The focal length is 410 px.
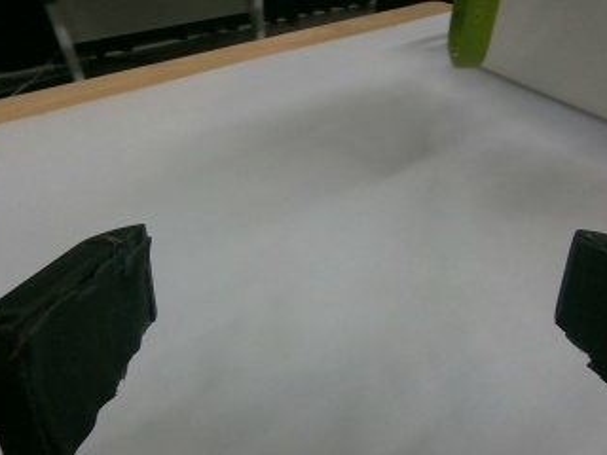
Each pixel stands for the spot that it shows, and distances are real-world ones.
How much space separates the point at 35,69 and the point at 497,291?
2.20 m

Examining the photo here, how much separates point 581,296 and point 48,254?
0.24m

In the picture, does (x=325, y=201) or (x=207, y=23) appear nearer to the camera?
(x=325, y=201)

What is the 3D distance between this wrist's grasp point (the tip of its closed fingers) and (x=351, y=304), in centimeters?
9.6

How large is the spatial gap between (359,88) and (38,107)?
0.979ft

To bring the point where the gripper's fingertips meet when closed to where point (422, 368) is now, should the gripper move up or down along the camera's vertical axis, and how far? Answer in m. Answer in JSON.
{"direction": "down", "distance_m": 0.054}

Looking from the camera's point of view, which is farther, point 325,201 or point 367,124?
point 367,124

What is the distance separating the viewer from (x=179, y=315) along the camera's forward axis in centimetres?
19.8

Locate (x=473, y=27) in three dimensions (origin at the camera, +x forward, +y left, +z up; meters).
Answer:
(0.192, -0.081, 0.095)

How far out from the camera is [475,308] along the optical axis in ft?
0.66

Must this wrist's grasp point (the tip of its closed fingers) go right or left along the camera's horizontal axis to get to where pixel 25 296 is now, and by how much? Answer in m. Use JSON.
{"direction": "left", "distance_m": 0.056}

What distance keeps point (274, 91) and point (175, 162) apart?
0.13m

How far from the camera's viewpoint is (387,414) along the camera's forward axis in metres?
0.16

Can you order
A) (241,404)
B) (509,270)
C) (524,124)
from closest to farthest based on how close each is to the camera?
1. (241,404)
2. (509,270)
3. (524,124)

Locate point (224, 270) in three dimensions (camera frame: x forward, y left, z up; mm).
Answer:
(219, 41, -23)

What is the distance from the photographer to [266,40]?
51.3 cm

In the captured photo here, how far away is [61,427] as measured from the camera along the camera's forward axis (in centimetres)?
6.3

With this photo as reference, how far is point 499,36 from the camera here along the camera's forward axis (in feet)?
1.23

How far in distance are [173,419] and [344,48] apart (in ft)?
1.33

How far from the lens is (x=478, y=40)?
0.20m

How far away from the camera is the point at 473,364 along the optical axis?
7.05 inches

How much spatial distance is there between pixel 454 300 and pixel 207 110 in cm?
24.9

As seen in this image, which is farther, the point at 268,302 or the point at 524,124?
the point at 524,124

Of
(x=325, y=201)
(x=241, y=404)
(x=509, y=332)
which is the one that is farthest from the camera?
(x=325, y=201)

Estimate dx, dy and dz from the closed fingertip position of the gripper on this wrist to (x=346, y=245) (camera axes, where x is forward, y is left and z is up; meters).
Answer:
(0.119, -0.011, -0.003)

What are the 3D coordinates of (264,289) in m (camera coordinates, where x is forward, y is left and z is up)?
(0.210, 0.019, -0.031)

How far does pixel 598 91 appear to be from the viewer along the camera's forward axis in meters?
0.33
